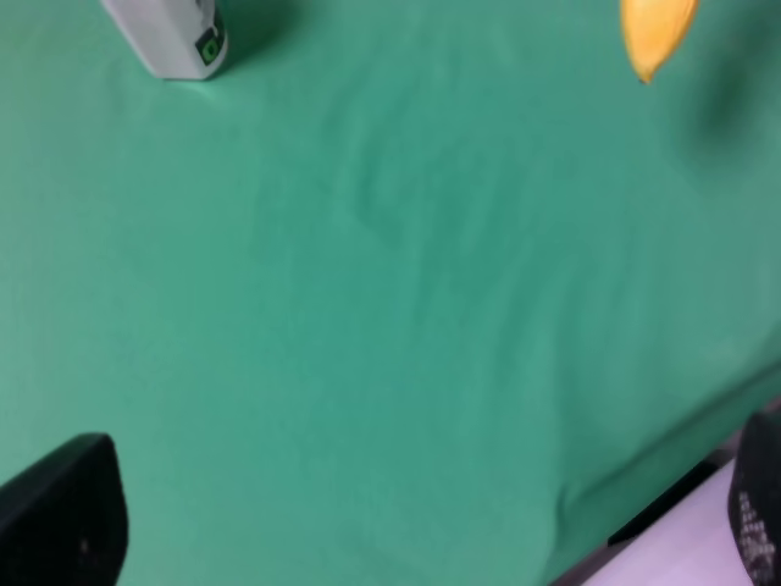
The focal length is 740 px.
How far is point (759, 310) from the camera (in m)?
0.451
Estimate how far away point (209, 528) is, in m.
0.435
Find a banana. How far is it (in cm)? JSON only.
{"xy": [654, 25], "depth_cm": 28.4}
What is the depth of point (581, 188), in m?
0.471
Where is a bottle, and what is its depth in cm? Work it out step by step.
Location: (177, 37)
Edge pixels: (127, 39), (227, 39)
Span in pixels = 227 - 127 = 100 px
True span ~ 6.6 cm
Distance = focal length * true span / span in pixels = 740 * 6.6 / 100 = 48.8 cm
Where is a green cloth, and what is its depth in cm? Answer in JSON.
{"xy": [403, 296], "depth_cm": 46.0}
